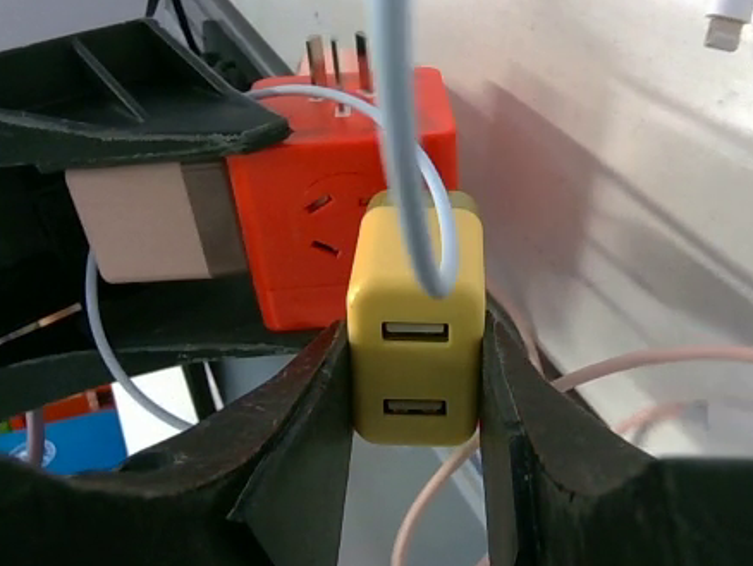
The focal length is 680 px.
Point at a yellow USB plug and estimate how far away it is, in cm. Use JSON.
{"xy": [415, 341], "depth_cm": 12.5}
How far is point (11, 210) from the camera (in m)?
0.204
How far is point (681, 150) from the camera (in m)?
0.161
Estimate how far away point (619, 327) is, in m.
0.194
